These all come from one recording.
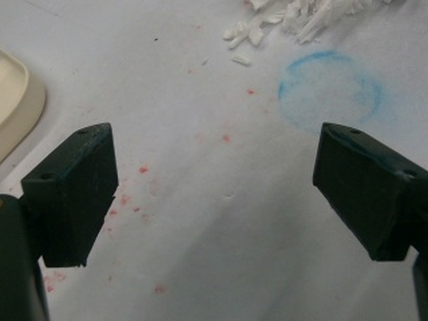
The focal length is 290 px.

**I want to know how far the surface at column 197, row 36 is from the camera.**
18.4 centimetres

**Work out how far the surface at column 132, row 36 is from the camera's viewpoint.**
20.2 centimetres

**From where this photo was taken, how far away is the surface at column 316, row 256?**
11.2 centimetres

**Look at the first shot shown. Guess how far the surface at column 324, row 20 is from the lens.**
15.9 centimetres

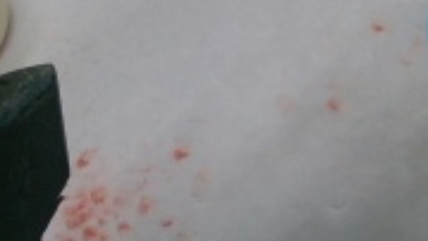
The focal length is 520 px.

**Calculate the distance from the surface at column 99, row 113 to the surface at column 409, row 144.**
9.6 centimetres

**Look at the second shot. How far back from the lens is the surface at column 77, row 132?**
16.9 centimetres

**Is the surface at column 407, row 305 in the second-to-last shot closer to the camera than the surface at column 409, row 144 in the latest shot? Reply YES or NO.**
YES

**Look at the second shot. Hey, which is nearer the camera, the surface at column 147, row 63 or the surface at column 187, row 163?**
the surface at column 187, row 163

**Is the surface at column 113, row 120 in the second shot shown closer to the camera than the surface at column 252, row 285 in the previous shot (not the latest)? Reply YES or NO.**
NO

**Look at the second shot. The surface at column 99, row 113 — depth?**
17.0 centimetres

